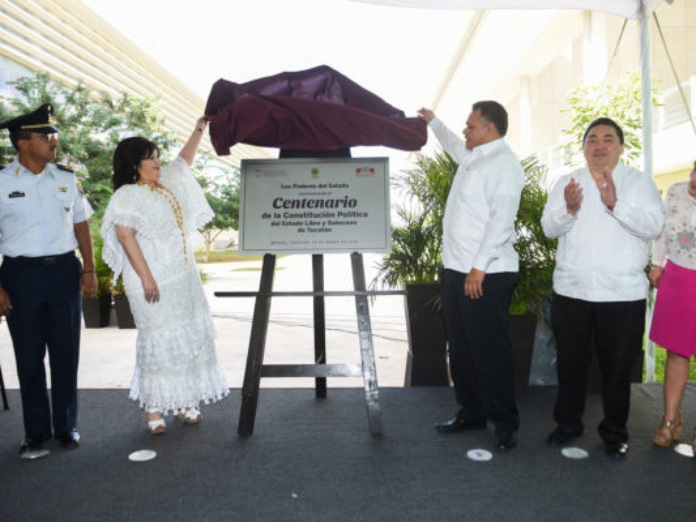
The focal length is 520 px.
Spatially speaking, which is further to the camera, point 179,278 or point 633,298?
point 179,278

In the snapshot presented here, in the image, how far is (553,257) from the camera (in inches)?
137

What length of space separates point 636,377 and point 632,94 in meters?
5.02

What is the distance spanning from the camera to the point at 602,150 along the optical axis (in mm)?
2421

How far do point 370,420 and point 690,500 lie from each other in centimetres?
147

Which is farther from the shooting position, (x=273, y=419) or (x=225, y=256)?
(x=225, y=256)

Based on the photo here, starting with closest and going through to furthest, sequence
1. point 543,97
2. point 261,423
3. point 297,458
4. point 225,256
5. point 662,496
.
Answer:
point 662,496 → point 297,458 → point 261,423 → point 543,97 → point 225,256

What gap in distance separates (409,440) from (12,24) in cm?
2876

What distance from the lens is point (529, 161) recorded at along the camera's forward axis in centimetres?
381

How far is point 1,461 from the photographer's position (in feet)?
8.51

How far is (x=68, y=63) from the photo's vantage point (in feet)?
104

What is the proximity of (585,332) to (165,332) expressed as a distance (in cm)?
219

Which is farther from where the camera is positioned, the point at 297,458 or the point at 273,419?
the point at 273,419

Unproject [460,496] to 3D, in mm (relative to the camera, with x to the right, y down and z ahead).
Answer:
(467, 979, 2142)

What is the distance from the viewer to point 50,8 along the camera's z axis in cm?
2868

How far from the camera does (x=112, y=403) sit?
346cm

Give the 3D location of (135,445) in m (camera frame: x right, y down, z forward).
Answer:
(-1.12, 0.97, 2.76)

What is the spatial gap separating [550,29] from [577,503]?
13.8m

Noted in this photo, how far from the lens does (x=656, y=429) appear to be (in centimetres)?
283

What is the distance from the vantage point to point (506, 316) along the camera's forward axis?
102 inches

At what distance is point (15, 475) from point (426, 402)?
2262 millimetres

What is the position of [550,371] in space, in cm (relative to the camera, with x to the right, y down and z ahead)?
(147, 80, 373)

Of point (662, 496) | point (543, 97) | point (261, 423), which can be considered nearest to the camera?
point (662, 496)
